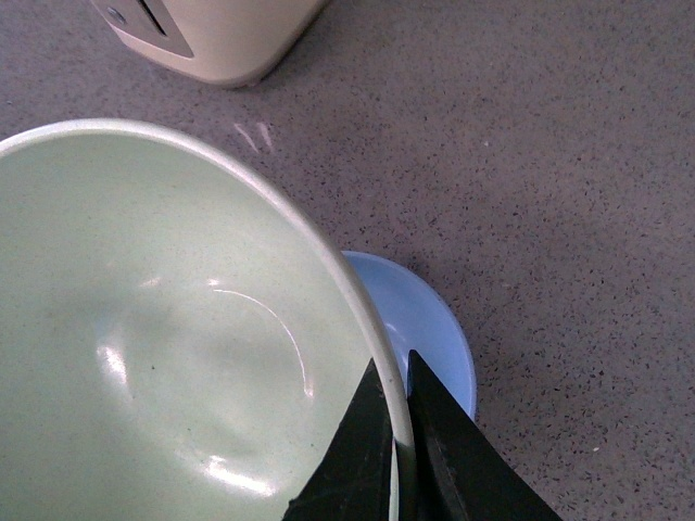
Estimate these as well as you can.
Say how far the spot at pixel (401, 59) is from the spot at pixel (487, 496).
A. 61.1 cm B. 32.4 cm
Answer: B. 32.4 cm
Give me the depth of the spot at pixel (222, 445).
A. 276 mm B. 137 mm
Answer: B. 137 mm
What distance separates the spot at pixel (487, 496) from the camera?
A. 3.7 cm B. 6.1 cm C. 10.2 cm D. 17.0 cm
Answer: B. 6.1 cm
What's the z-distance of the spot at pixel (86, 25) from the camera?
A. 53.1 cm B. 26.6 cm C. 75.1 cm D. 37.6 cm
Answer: D. 37.6 cm
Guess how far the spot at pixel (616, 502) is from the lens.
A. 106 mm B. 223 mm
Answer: B. 223 mm
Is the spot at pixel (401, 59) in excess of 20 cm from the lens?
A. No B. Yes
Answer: B. Yes
